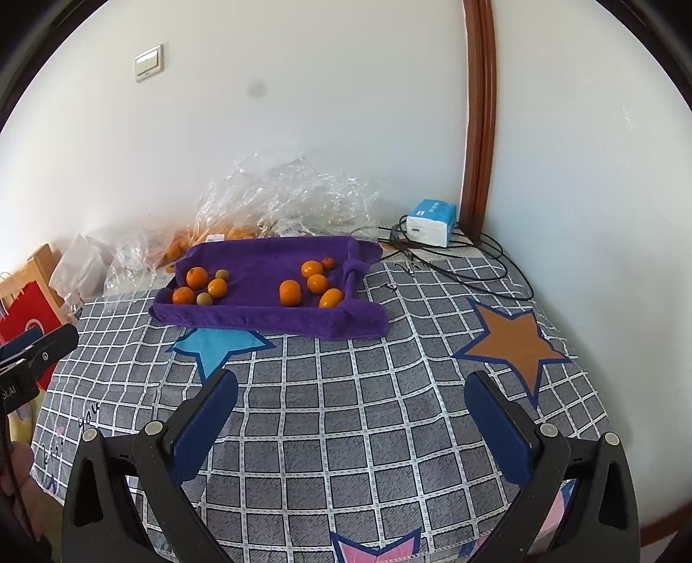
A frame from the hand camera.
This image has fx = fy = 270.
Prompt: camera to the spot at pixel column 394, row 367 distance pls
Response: Roughly 31 centimetres.

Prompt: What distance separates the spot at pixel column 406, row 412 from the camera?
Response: Roughly 26 centimetres.

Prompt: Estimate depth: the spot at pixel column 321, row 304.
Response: Roughly 37 centimetres.

